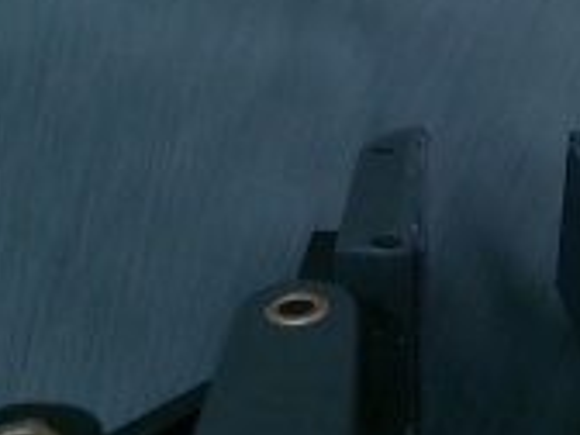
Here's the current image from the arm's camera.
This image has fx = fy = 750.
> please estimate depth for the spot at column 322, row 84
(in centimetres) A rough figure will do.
Around 15 cm.
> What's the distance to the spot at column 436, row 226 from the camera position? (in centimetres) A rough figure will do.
Around 12 cm.
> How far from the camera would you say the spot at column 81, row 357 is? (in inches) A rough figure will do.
Around 5 in.
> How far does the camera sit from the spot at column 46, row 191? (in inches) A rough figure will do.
Around 5 in.
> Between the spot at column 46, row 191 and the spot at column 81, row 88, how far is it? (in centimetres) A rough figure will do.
Around 2 cm.
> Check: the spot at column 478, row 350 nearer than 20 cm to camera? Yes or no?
Yes.
